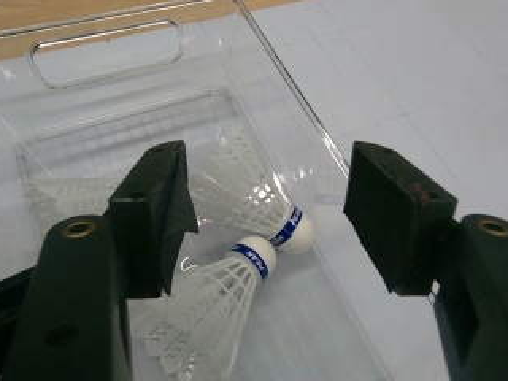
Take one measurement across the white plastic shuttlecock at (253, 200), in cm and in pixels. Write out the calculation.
Physical size ≈ 3.9 cm
Endpoints: (222, 223), (279, 182)
Size in pixels = √((279 − 222)² + (223 − 182)²) = 70 px
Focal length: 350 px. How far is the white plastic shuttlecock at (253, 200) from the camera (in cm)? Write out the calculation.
Distance from the camera = focal length × physical size ÷ size in pixels = 350 × 3.9 ÷ 70 = 19.5 cm
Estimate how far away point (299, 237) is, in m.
0.193
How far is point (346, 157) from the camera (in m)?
0.255
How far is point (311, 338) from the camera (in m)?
0.193
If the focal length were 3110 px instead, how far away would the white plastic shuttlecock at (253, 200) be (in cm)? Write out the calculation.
Distance from the camera = focal length × physical size ÷ size in pixels = 3110 × 3.9 ÷ 70 = 173.3 cm
